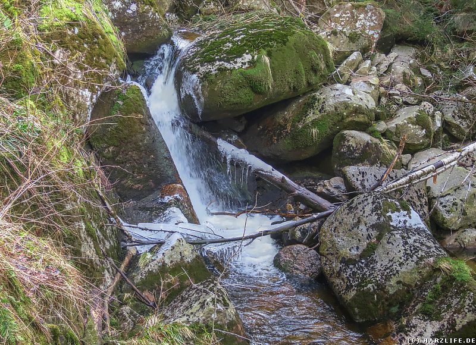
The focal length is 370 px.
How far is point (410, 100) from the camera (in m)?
7.367
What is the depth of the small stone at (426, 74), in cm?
831.2
